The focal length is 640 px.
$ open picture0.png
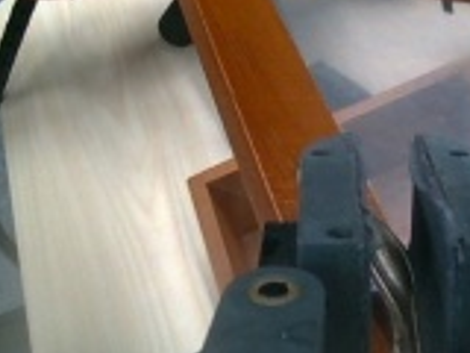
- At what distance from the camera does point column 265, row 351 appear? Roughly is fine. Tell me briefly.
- 0.06 metres from the camera.
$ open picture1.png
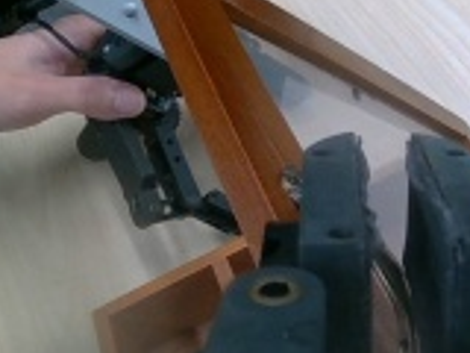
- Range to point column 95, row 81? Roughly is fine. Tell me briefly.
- Looks like 0.33 metres.
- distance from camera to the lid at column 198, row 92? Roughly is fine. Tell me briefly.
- Roughly 0.16 metres from the viewpoint.
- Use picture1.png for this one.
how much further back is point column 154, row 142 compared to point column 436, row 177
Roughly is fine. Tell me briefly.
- About 0.25 metres further away.
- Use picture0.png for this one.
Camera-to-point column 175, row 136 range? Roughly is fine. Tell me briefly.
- Estimated at 0.36 metres.
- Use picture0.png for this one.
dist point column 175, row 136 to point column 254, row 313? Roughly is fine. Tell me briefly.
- Best guess: 0.30 metres.
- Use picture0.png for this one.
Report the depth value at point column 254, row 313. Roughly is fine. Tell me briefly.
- It's 0.07 metres away.
